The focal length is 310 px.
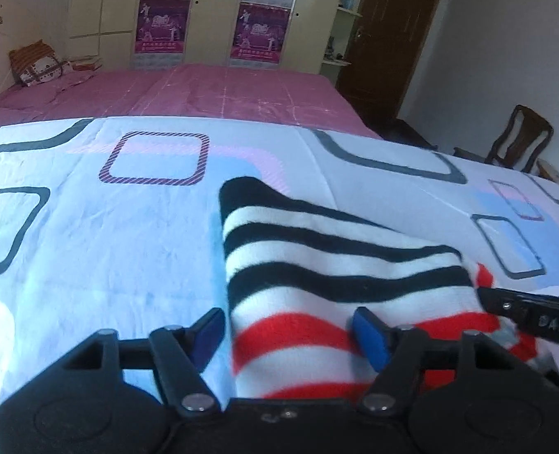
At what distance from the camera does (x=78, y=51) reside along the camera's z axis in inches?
64.90

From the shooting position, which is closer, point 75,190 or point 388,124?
point 75,190

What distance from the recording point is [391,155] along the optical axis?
1.363ft

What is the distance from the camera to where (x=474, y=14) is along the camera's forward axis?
186.9 centimetres

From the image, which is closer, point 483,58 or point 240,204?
point 240,204

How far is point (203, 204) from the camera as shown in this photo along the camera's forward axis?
0.815 feet

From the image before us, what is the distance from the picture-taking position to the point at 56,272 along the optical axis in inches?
6.50

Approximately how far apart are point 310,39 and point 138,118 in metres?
2.19

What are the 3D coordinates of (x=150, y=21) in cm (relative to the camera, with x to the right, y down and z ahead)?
(-93.9, -149.0, 169.3)

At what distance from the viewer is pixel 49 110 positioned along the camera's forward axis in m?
0.97

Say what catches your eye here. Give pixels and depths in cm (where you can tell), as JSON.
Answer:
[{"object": "wooden chair", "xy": [520, 135], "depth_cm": 161.8}, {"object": "dark wooden door", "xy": [387, 40], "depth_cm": 248.4}, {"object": "cushion", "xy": [36, 65]}, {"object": "pink cover", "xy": [198, 94], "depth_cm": 112.6}, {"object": "bed sheet", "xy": [91, 230], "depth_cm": 20.1}]

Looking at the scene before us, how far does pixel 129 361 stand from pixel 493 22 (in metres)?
3.05

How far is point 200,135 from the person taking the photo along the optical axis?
0.35 meters

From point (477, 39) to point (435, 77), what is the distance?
66.7 cm

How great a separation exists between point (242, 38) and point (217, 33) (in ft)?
0.61

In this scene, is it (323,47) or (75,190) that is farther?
(323,47)

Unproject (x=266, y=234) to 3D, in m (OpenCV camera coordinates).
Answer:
(-0.007, 0.004, 0.173)

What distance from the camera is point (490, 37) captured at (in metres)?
1.76
